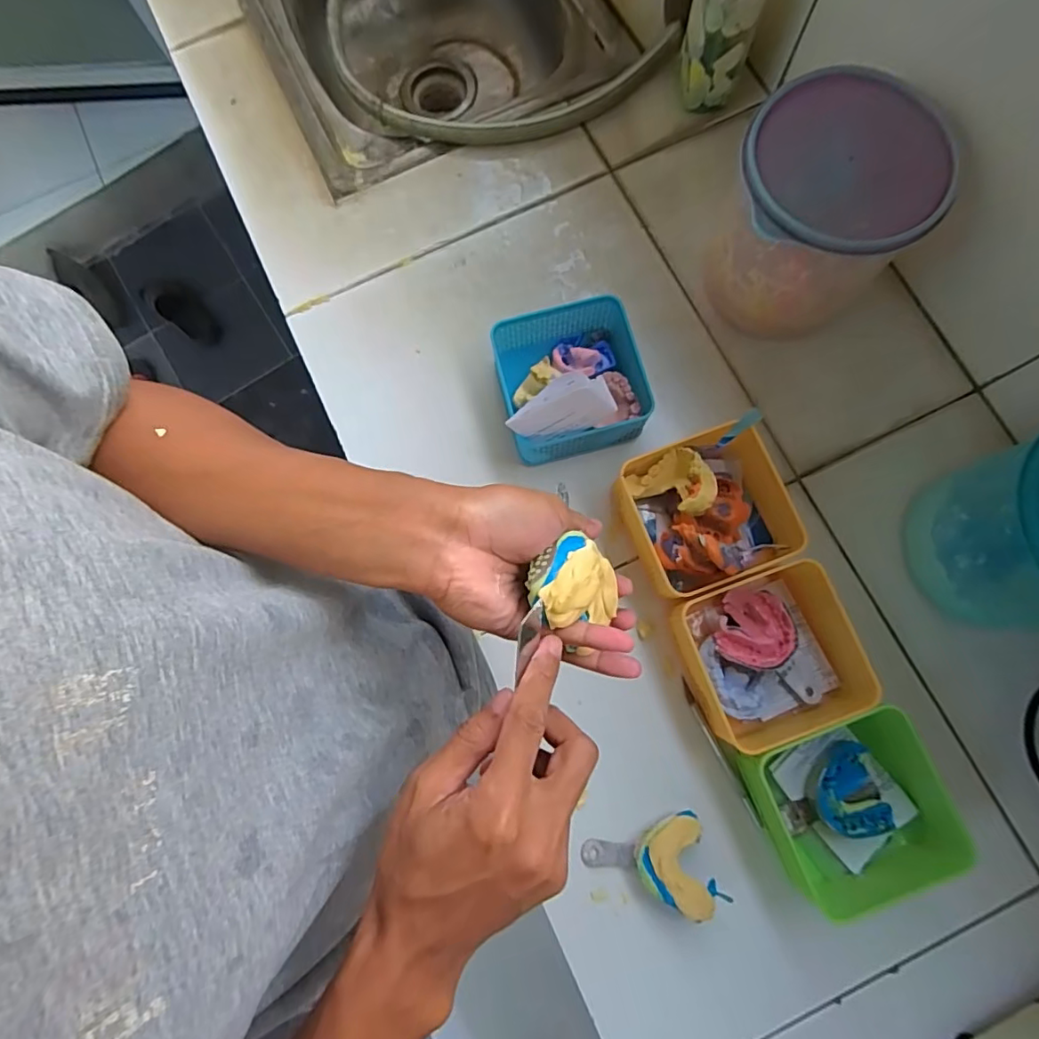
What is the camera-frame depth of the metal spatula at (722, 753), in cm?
49.9
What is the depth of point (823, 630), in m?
0.458
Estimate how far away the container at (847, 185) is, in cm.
50.8
